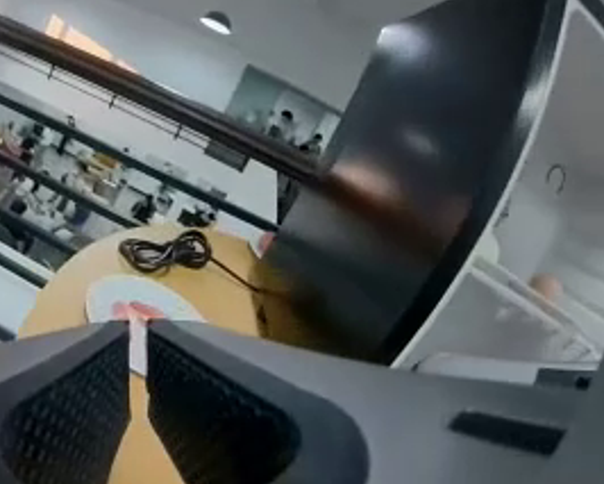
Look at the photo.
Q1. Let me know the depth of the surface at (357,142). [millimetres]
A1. about 485 millimetres

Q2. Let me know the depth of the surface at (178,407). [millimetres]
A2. about 102 millimetres

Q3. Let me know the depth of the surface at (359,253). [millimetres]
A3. about 381 millimetres

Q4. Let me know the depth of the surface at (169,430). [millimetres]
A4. about 108 millimetres

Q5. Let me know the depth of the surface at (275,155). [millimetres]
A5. about 926 millimetres

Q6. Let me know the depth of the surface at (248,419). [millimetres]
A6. about 82 millimetres

